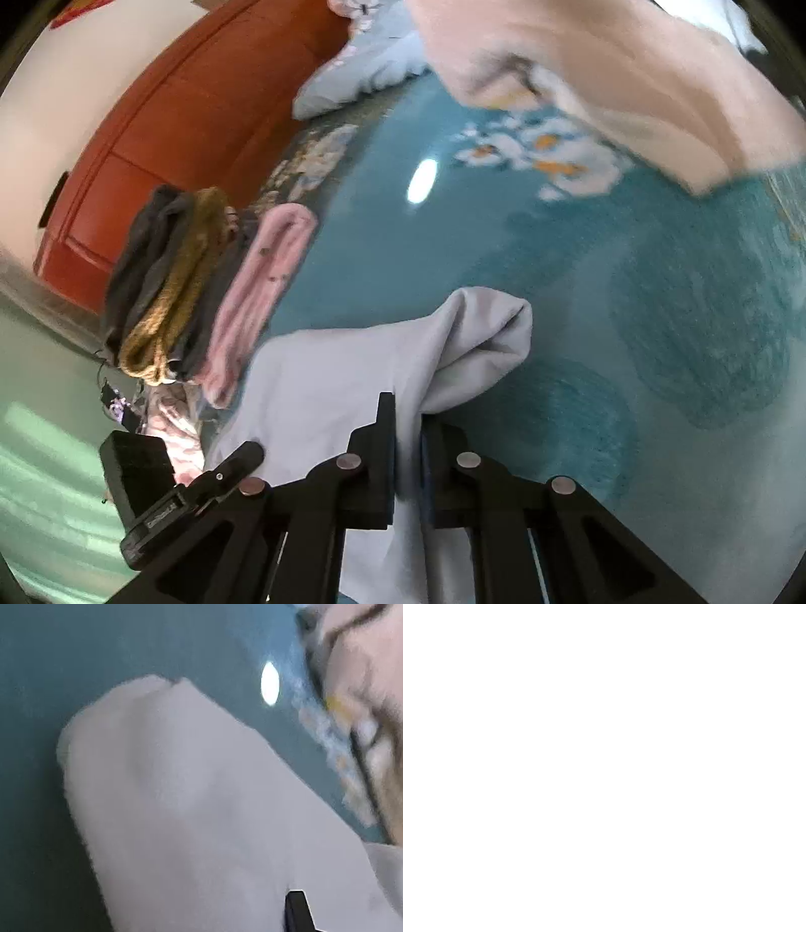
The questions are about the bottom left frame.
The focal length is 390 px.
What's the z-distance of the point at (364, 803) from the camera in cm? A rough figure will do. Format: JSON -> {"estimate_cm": 43}
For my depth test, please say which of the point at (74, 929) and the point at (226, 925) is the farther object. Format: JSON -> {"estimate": "point at (74, 929)"}
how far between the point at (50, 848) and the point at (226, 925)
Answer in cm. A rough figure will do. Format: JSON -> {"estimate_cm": 9}
